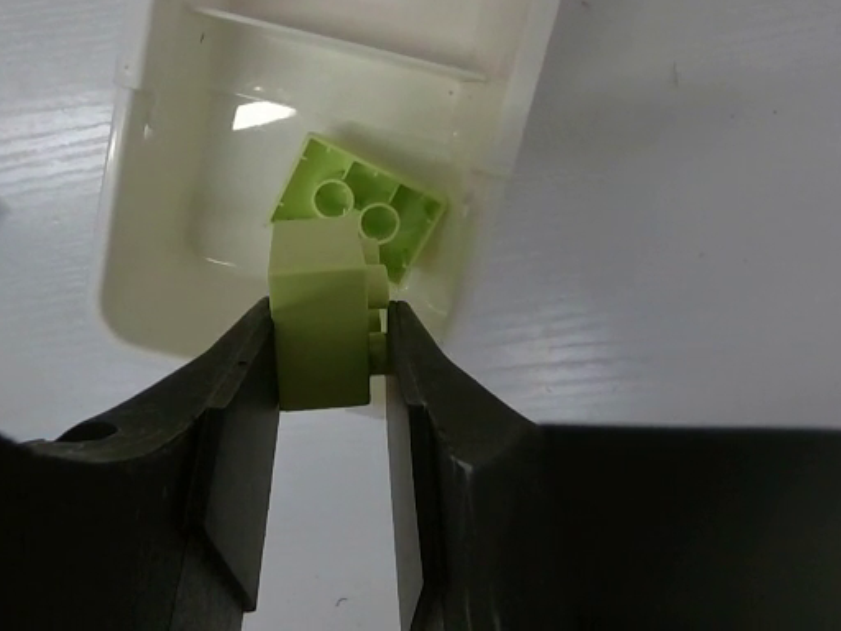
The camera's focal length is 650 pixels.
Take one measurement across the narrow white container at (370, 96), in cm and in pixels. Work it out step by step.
True size ≈ 9.9 cm
Edge pixels: (121, 56), (523, 121)
Apparent size = √((523 - 121)² + (121 - 56)²) = 407 px
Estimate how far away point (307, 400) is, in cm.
13.8
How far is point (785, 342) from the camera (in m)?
0.230
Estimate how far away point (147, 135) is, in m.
0.171
